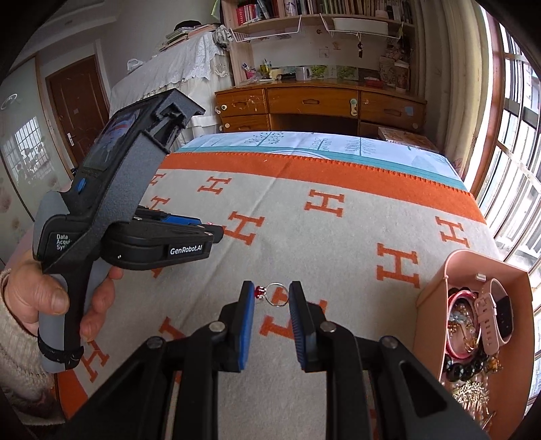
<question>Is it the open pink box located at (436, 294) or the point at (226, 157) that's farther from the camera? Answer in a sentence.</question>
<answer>Of the open pink box located at (436, 294) and the point at (226, 157), the one sitting further away is the point at (226, 157).</answer>
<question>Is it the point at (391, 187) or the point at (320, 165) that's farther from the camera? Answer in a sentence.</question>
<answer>Of the point at (391, 187) and the point at (320, 165), the one sitting further away is the point at (320, 165).</answer>
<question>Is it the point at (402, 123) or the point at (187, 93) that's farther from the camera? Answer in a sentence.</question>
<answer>Of the point at (402, 123) and the point at (187, 93), the one sitting further away is the point at (187, 93).</answer>
